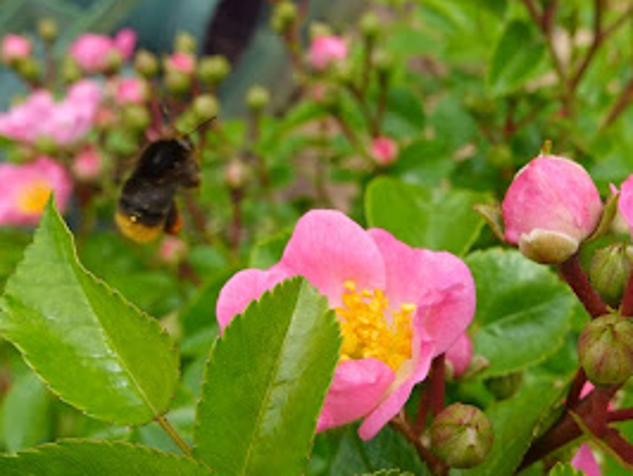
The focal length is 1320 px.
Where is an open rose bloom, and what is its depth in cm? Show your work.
Pixel: (370, 310)
Opposite edges: (286, 243), (431, 360)
Apparent size = sqrt((431 - 286)^2 + (360 - 243)^2) = 186 px
Physical size ≈ 3.6 cm
Depth = focal length * physical size / apparent size = 1320 * 3.6 / 186 = 25.5 cm
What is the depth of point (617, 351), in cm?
21.5
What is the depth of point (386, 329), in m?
0.26
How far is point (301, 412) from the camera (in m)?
0.22
